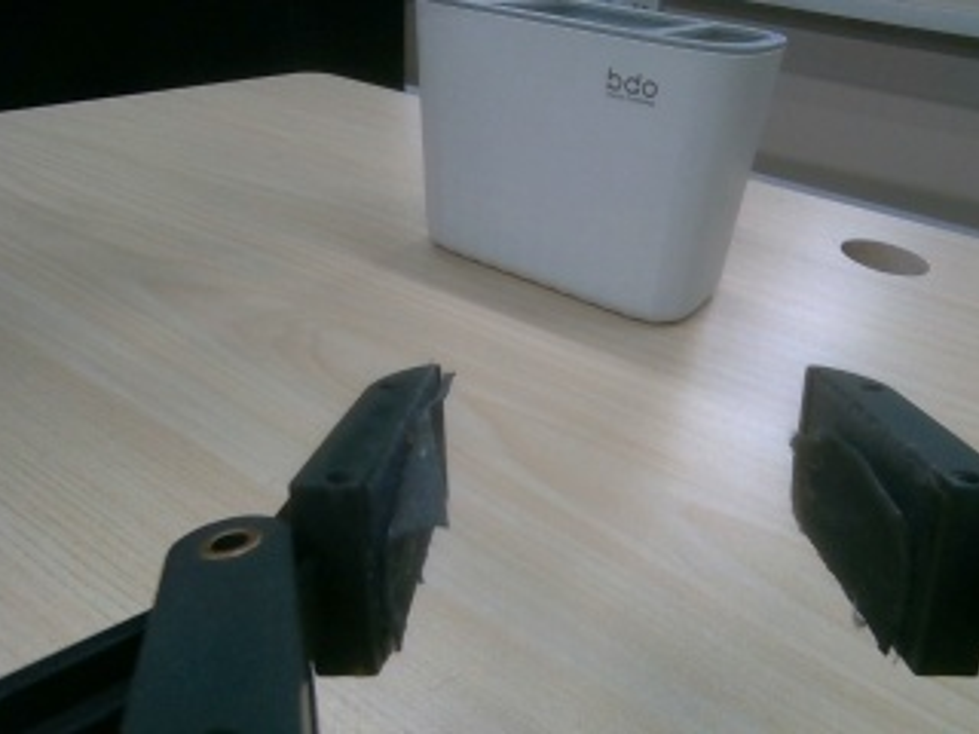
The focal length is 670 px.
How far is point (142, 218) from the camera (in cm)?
32.7
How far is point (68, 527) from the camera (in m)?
0.171
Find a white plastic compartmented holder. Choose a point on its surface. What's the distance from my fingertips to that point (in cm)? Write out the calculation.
Where the fingertips would meet: at (614, 405), depth ≈ 11.2 cm
White plastic compartmented holder: at (598, 102), depth ≈ 24.7 cm
Ahead = object depth - fingertip depth = 24.7 - 11.2 = 13.5 cm
Right of the fingertips ≈ 0.5 cm
Down from the fingertips ≈ -10.5 cm
Straight-line distance = √(ahead² + right² + down²) = √(13.5² + 0.5² + (-10.5)²) = 17.1 cm
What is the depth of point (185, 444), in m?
0.200
